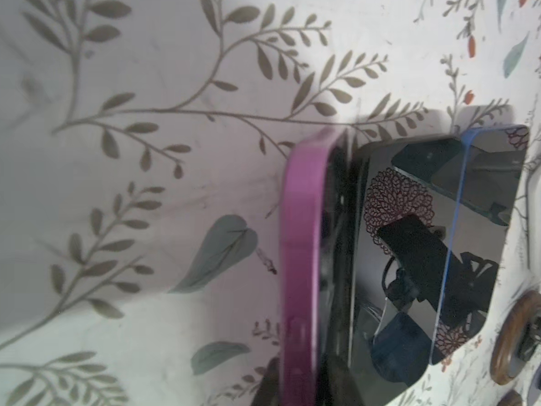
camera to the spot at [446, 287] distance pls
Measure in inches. The camera is 6.9 inches from the spot at [446, 287].
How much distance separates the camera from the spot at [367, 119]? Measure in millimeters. The spot at [367, 119] sits about 124 millimeters away.
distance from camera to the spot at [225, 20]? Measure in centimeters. Roughly 9.1 centimeters from the viewpoint.
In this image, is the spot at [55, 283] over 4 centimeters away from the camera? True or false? True.
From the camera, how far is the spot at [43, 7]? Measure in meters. It's roughly 0.075 meters from the lens.
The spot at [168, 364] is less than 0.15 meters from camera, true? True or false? True.
